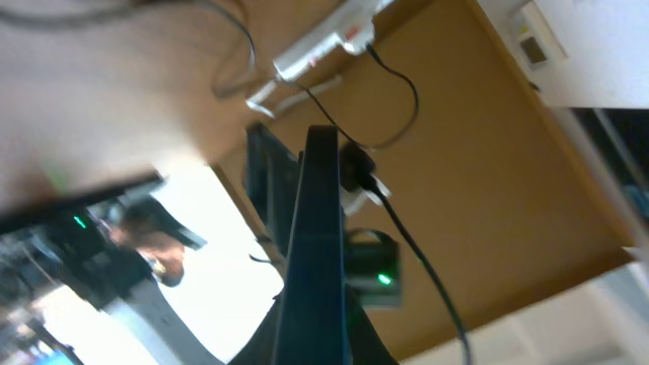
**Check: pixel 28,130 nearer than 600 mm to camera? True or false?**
True.

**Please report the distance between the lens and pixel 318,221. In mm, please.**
89

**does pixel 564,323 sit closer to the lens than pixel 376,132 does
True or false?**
False.

